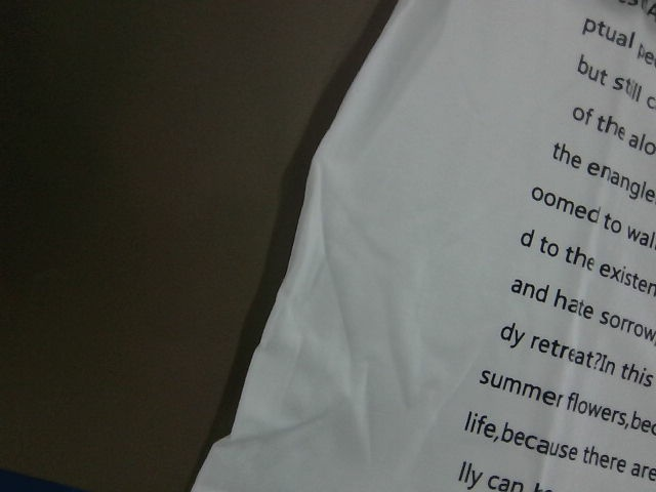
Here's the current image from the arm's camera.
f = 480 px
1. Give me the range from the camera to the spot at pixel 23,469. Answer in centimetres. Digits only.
17.7
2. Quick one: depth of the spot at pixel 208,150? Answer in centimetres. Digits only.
19.4
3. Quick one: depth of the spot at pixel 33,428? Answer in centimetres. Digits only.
17.8
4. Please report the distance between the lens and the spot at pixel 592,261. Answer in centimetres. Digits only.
23.8
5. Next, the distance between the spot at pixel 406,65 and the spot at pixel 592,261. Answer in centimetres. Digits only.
13.4
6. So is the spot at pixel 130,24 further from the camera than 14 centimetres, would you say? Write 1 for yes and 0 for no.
1
